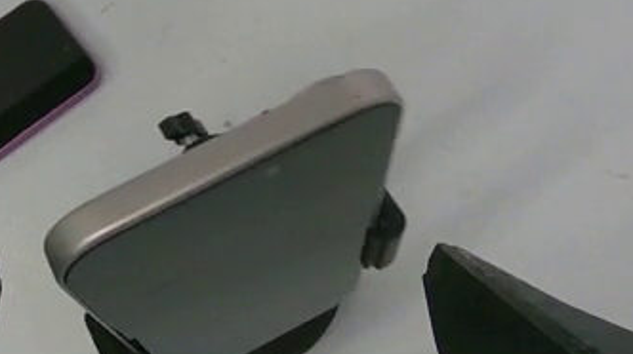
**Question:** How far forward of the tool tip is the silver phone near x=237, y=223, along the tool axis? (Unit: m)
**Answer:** 0.005

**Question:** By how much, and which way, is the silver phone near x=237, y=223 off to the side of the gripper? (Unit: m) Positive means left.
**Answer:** -0.005

